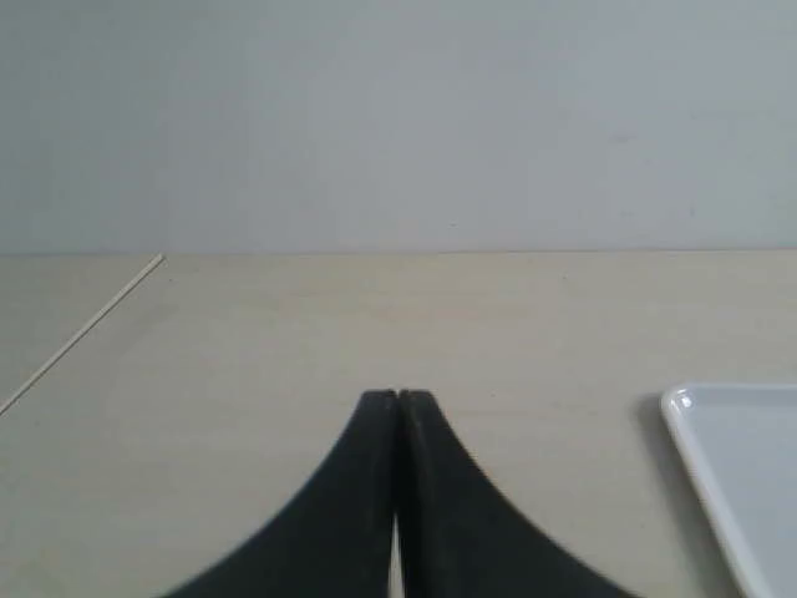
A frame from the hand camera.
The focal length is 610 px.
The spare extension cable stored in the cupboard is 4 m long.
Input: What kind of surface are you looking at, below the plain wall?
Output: It is a flat, light beige tabletop that looks like wood.
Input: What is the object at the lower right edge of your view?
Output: A pale, shallow tray
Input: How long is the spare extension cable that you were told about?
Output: 4 m
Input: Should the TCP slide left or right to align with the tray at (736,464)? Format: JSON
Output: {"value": "right"}
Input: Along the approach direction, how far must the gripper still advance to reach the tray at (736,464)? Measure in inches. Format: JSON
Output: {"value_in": 8.9}
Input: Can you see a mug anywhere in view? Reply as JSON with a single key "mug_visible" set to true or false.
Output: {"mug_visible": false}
